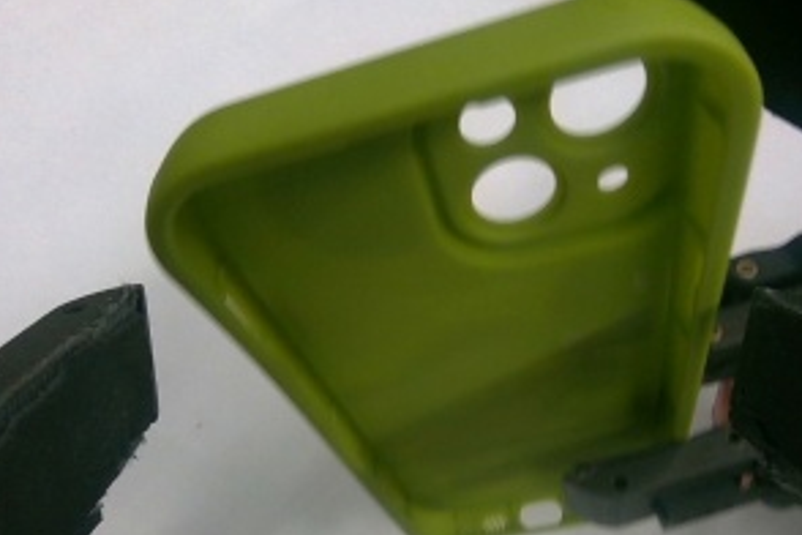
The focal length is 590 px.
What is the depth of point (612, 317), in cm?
11.6
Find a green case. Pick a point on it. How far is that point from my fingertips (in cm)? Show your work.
Where the fingertips would meet: pixel (443, 301), depth ≈ 11.2 cm
Green case: pixel (481, 339), depth ≈ 11.9 cm
Ahead = object depth - fingertip depth = 11.9 - 11.2 = 0.7 cm
Right of the fingertips ≈ 0.8 cm
Down from the fingertips ≈ 0.8 cm
Distance = sqrt(ahead^2 + right^2 + down^2) = sqrt(0.7^2 + 0.8^2 + 0.8^2) = 1.3 cm
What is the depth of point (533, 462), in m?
0.157
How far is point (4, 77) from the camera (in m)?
0.274
